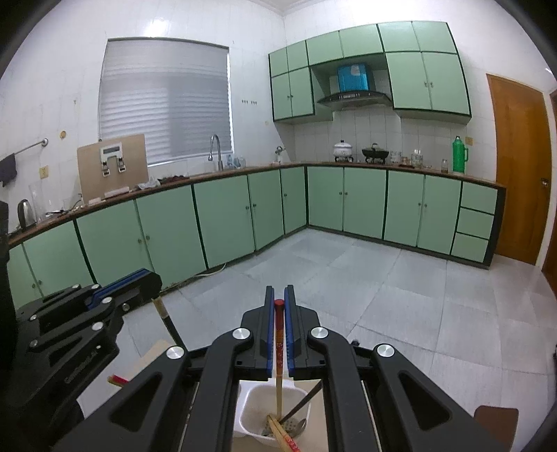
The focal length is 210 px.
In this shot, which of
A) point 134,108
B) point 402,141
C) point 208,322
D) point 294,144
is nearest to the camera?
point 208,322

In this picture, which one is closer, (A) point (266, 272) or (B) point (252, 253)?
(A) point (266, 272)

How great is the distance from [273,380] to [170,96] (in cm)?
221.0

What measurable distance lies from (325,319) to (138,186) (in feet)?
4.810

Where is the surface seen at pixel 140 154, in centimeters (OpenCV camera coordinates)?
(-99.3, -58.8, 122.6)

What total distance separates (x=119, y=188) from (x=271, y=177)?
4.309 feet

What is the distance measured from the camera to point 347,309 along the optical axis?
1.191 metres

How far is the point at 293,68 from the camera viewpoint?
79.39 inches

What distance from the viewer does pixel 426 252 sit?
1.680 metres

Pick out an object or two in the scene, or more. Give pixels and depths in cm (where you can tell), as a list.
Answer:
- worktop [313, 438]
- white plastic holder [251, 410]: 18.0 cm
- red-topped chopstick [279, 348]

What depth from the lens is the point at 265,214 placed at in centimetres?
198.3

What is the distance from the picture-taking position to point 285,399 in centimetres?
19.8

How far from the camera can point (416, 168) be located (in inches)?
61.23

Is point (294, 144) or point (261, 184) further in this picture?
point (294, 144)

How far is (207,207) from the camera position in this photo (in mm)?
1519

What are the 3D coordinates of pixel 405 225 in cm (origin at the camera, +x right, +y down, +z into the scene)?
(119.9, -10.4, 177.3)

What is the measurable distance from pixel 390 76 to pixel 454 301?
2.008 meters

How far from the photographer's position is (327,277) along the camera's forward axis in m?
1.541
